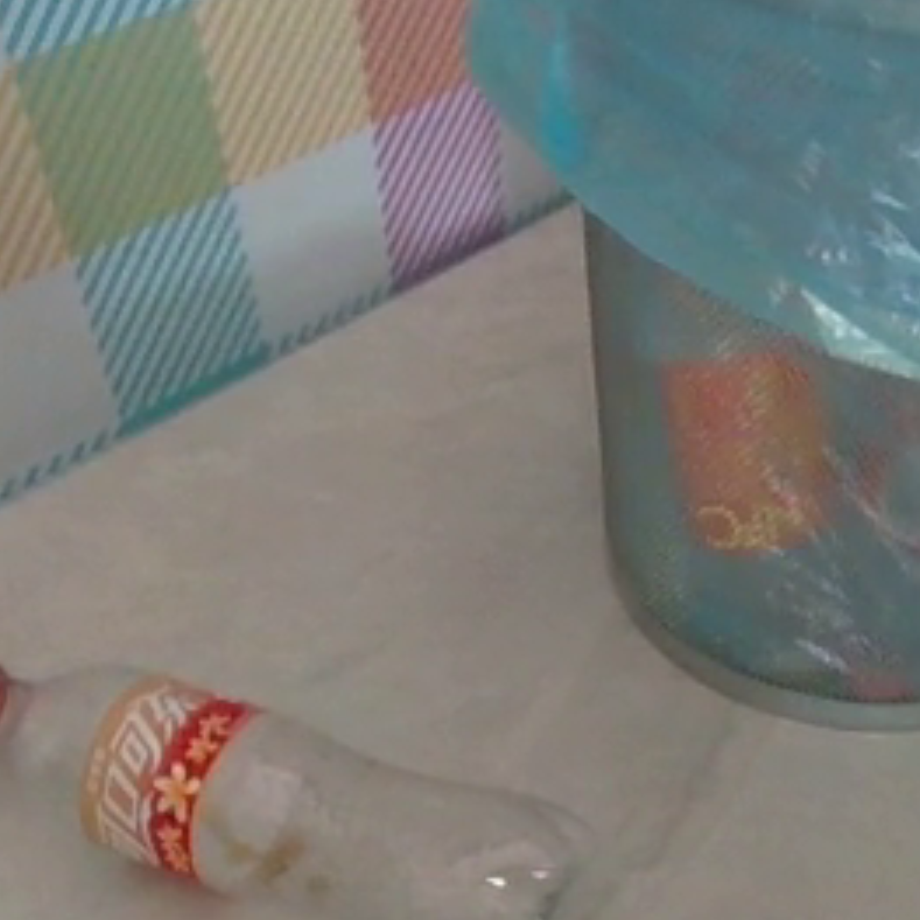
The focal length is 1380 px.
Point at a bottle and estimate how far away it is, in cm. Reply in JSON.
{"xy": [215, 792], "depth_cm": 43.7}
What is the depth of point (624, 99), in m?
0.361
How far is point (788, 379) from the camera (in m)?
0.411
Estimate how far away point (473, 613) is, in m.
0.572
